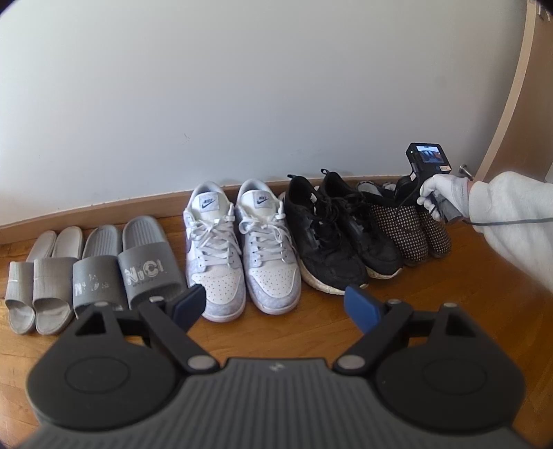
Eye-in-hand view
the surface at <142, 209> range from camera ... 495mm
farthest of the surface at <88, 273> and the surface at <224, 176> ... The surface at <224, 176>
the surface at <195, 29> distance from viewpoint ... 304mm
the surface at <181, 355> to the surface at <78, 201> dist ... 550mm
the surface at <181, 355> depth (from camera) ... 64mm
